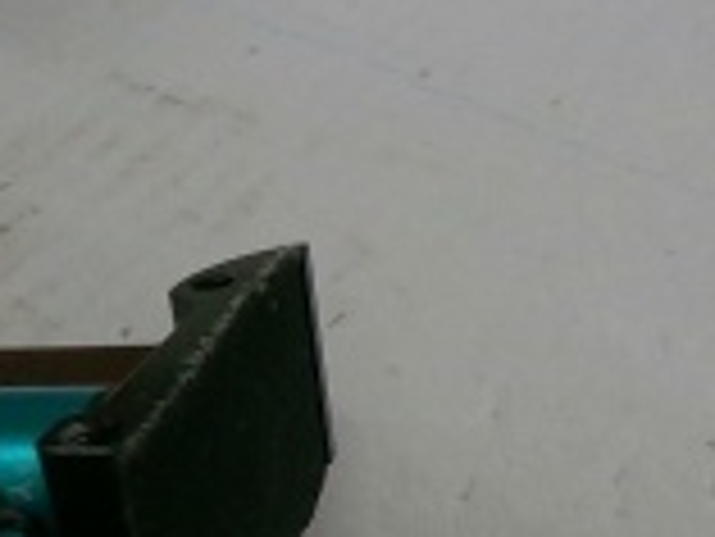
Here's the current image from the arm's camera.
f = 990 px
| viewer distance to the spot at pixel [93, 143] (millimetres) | 274 |
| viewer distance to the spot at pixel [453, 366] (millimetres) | 204 |
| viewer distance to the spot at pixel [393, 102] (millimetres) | 268 |
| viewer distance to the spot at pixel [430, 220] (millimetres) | 235 |
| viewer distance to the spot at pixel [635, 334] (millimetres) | 201 |
